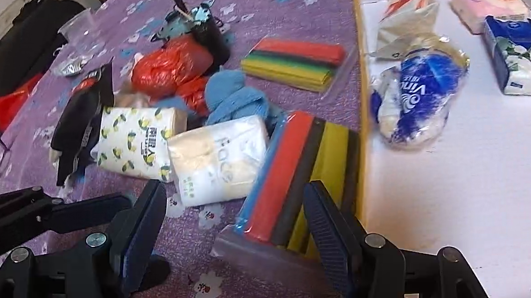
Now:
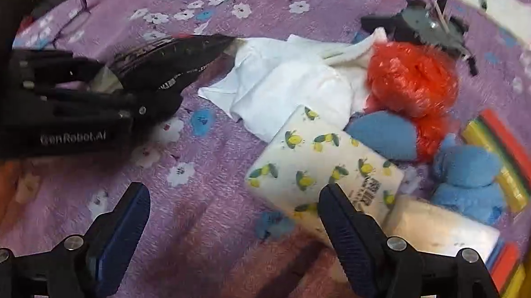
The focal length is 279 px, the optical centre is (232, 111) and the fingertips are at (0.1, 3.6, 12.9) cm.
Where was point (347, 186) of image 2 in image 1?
[138, 141]
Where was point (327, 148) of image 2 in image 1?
[120, 126]
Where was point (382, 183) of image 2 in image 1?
[158, 127]
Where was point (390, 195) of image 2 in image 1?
[166, 132]
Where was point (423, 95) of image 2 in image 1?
[161, 77]
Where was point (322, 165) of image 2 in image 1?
[121, 137]
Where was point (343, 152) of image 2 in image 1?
[129, 122]
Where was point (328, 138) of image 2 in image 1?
[119, 119]
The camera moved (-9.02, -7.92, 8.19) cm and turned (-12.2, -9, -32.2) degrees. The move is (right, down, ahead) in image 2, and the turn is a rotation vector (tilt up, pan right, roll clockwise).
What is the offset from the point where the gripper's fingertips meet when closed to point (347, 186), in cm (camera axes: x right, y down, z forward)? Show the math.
In image 1: (138, 141)
Lens distortion: too large to triangulate
Depth by eye ~ 12.3 cm
Right of the camera ~ 5.5 cm
Down from the camera ~ 3.6 cm
From the fingertips = (right, down, depth) - fingertips = (5.5, 3.6, 12.3) - (0.1, 3.6, 12.9) = (5.4, 0.0, -0.6) cm
Between the fingers? no
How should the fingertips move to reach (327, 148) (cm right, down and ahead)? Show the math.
In image 1: (120, 126)
Lens distortion: too large to triangulate
Depth by eye ~ 13.0 cm
Right of the camera ~ 4.6 cm
Down from the camera ~ 1.8 cm
From the fingertips = (right, down, depth) - fingertips = (4.6, 1.8, 13.0) - (0.1, 3.6, 12.9) = (4.5, -1.8, 0.1) cm
Between the fingers? maybe
